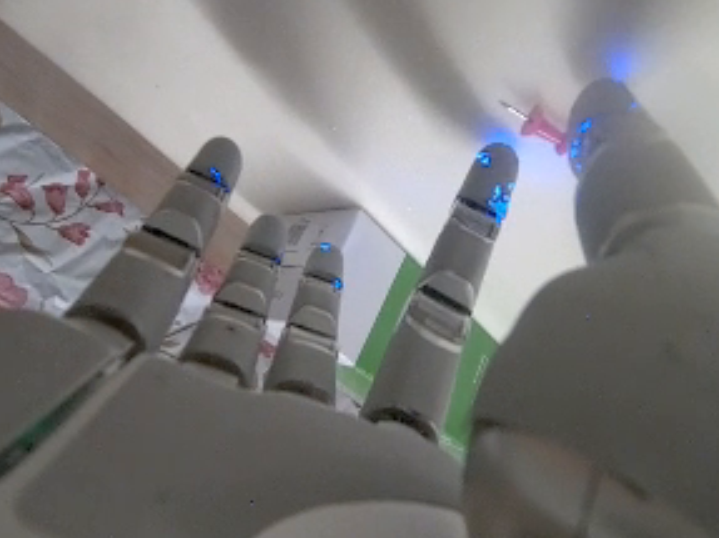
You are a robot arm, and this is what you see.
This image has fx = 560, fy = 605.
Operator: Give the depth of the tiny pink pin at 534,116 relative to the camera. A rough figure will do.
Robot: 155 mm
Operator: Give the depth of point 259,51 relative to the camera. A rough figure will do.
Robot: 201 mm
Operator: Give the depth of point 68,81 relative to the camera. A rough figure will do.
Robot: 363 mm
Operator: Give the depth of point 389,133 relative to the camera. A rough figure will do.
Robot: 204 mm
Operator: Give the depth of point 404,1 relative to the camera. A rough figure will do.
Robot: 148 mm
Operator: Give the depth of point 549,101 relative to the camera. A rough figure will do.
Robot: 151 mm
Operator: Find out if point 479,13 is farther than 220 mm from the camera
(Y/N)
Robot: N
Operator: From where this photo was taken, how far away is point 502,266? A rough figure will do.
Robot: 246 mm
